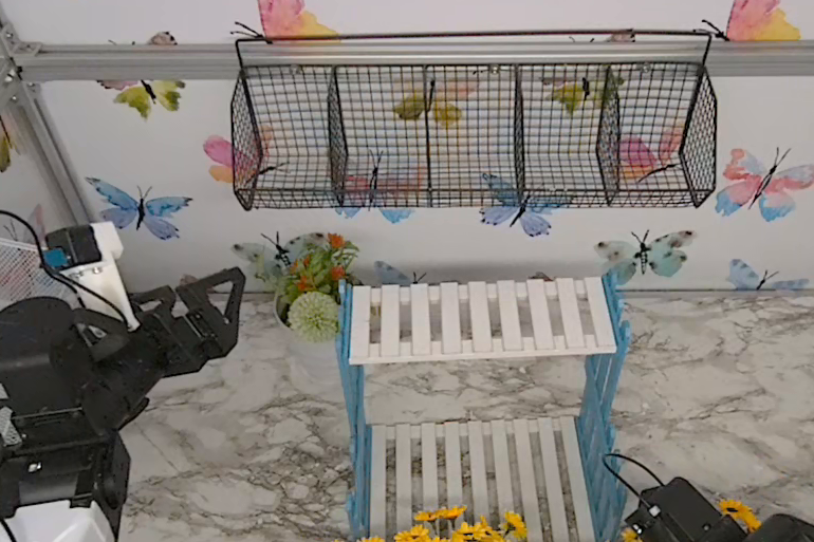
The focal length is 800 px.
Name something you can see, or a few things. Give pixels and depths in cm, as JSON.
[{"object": "blue white slatted shelf", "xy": [501, 400], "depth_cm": 111.4}, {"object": "red green flower pot", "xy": [307, 306], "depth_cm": 99.3}]
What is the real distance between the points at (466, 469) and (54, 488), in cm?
56.2
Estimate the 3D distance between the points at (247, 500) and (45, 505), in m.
0.484
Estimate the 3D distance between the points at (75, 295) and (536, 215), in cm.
69.8
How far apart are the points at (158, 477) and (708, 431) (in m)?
0.731
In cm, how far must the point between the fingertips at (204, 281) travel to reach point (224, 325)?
7.9
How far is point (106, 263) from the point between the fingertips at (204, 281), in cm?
11.1
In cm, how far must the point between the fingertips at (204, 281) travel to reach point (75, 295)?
13.4
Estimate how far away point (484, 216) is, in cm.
116.6
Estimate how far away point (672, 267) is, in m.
1.239
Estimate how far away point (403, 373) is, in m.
1.145
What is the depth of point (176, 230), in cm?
118.3
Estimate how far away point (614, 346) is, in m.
0.810
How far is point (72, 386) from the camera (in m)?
0.573
